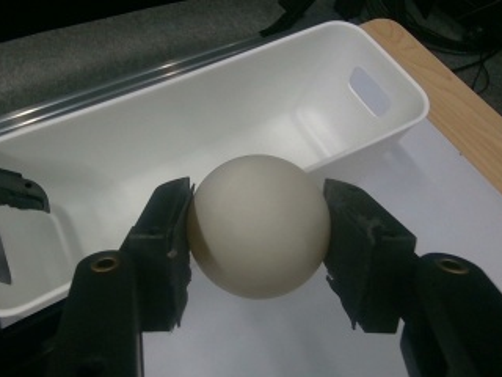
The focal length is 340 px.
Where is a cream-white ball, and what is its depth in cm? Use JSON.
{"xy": [258, 212], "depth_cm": 8.5}
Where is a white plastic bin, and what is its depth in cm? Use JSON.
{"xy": [311, 98], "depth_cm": 30.5}
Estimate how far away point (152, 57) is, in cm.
125.3
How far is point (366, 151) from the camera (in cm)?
20.9
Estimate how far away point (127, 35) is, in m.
1.292
